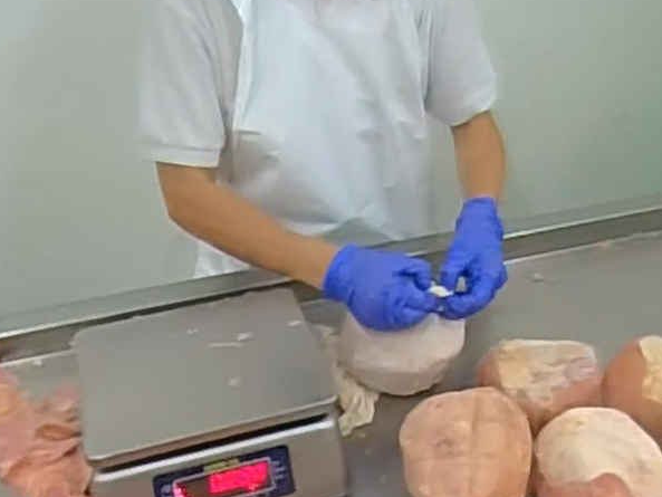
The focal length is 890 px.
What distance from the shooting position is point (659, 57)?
70.57 inches

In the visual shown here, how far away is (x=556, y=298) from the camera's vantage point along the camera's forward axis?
1.12 m

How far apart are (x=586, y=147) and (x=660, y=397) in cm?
115.3

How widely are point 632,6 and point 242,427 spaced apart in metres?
1.36

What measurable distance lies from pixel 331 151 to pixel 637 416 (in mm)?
455

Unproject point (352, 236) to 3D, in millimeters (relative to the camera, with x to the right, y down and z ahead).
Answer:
(27, -15, 1106)

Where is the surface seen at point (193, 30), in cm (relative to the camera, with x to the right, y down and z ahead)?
(-14.5, -23.2, 97.7)

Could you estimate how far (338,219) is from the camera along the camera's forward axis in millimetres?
1076

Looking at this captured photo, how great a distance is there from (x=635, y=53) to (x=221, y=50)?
1.13 meters

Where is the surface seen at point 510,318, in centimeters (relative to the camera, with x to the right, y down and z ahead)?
(22.9, 8.9, 111.4)

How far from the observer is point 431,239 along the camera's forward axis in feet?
3.78

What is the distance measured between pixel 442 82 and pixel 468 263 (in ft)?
0.99

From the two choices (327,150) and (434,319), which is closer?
(434,319)

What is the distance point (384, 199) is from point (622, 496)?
49.8 cm

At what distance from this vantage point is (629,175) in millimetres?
1880

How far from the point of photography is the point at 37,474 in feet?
2.59

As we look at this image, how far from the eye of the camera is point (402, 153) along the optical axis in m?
1.09

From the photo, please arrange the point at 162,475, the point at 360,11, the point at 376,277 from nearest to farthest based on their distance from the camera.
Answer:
the point at 162,475
the point at 376,277
the point at 360,11

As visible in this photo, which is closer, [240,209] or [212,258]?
[240,209]

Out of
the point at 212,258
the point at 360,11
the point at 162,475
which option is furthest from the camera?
the point at 212,258

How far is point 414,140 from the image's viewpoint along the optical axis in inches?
42.77

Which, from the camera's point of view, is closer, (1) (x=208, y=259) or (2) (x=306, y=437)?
(2) (x=306, y=437)

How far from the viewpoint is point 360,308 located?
0.92m
